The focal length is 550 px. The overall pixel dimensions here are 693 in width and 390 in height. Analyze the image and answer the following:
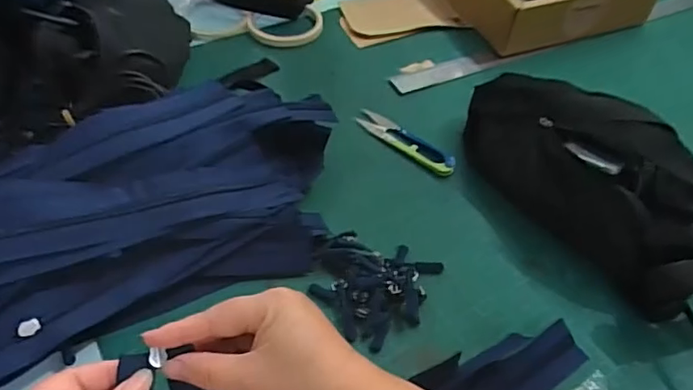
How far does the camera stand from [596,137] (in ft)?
1.594

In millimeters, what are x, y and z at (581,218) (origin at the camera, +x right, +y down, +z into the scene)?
(202, 21, 457)

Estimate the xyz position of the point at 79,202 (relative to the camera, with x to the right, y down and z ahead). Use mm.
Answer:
(-190, 7, 409)

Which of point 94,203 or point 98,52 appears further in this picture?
point 98,52

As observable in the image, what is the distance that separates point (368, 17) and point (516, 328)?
0.452 meters

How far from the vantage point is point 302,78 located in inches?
24.61

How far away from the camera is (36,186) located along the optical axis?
412mm

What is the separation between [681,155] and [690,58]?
0.920ft

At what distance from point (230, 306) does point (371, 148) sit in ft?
0.905

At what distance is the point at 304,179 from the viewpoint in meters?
0.516

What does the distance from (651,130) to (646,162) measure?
2.39 inches

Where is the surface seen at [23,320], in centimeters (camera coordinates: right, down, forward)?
(-21.6, 8.6, 37.8)

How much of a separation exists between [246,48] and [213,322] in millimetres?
411

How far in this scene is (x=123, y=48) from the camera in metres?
0.528

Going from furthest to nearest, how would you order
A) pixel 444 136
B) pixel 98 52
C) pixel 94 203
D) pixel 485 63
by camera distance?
pixel 485 63, pixel 444 136, pixel 98 52, pixel 94 203

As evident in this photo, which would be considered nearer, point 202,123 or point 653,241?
point 653,241

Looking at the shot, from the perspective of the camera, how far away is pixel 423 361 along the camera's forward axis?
412 millimetres

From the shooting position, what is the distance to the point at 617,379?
0.404m

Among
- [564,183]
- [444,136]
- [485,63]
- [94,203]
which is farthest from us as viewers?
[485,63]

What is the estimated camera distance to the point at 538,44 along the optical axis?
26.31 inches

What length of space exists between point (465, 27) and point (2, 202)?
541 mm

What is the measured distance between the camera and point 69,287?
394mm

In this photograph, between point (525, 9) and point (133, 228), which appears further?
point (525, 9)
